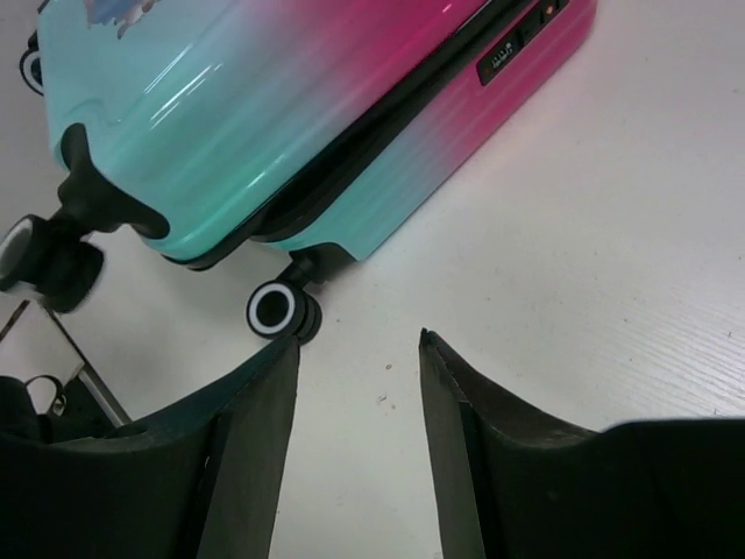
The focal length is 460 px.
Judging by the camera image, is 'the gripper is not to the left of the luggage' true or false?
true
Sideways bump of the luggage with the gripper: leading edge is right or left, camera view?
left
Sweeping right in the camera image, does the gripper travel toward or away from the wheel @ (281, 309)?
away from
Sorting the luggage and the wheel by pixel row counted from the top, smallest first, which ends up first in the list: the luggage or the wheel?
the luggage
